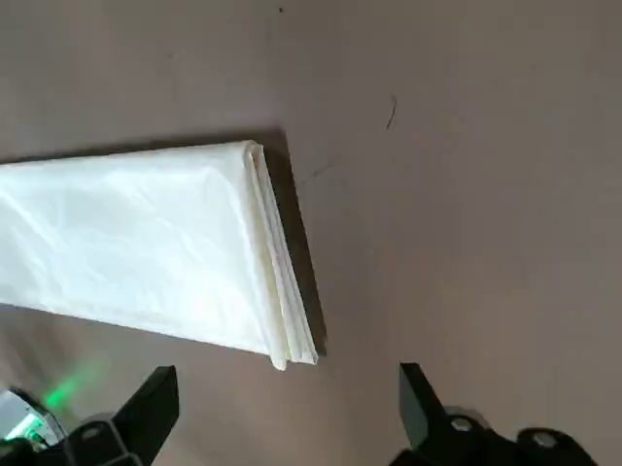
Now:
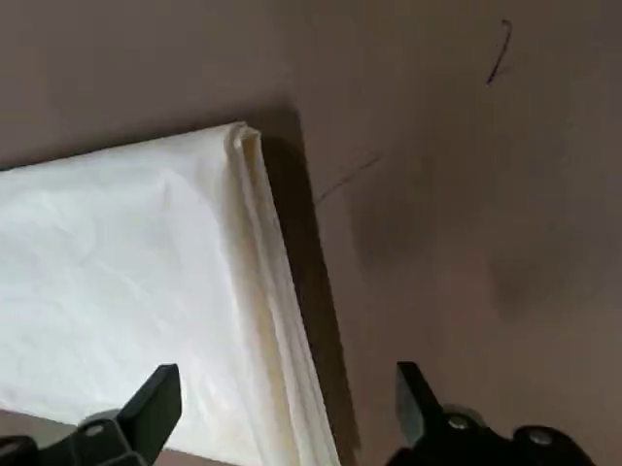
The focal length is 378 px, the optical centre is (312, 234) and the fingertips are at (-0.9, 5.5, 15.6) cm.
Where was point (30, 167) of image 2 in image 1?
[117, 155]
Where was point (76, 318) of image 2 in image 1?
[145, 256]
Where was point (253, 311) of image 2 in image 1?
[259, 251]
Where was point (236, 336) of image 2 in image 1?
[249, 267]
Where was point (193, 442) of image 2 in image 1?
[223, 337]
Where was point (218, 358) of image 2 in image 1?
[238, 282]
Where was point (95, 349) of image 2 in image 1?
[157, 277]
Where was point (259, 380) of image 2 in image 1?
[263, 293]
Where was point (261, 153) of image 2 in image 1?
[264, 158]
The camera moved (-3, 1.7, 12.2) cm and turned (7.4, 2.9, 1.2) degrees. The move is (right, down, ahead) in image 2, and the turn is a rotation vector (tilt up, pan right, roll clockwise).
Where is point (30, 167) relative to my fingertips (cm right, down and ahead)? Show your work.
Match in image 1: (117, 155)
Lens distortion: small
With the camera's turn undone = (117, 155) rotated by (-7.4, -2.9, -1.2) degrees = (95, 208)
Shift in x = 95 − 30 = 65 px
Pixels from centre = 95 − 312 = -217 px
Depth = (focal length × move right − pixels from centre × move ahead) ÷ shift = (378 × (-3) − (-217) × 12.2) ÷ 65 = (-1134 − (-2647.4)) ÷ 65 = 1513.4 ÷ 65 = 23.3 cm
Right of the camera ≈ -17.6 cm
Down from the camera ≈ -4.2 cm
Offset = (right, down, depth) − fingertips = (-17.6, -4.2, 23.3) − (-0.9, 5.5, 15.6) = (-16.7, -9.7, 7.7) cm
Between the fingers? no
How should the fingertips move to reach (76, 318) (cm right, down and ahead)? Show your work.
Match in image 1: (145, 256)
Lens distortion: small
With the camera's turn undone = (145, 256) rotated by (-7.4, -2.9, -1.2) degrees = (120, 311)
Shift in x = 120 − 76 = 44 px
Pixels from centre = 120 − 312 = -192 px
Depth = (focal length × move right − pixels from centre × move ahead) ÷ shift = (378 × (-3) − (-192) × 12.2) ÷ 44 = (-1134 − (-2342.4)) ÷ 44 = 1208.4 ÷ 44 = 27.5 cm
Right of the camera ≈ -17.4 cm
Down from the camera ≈ 6.2 cm
Offset = (right, down, depth) − fingertips = (-17.4, 6.2, 27.5) − (-0.9, 5.5, 15.6) = (-16.5, 0.7, 11.9) cm
Between the fingers? no
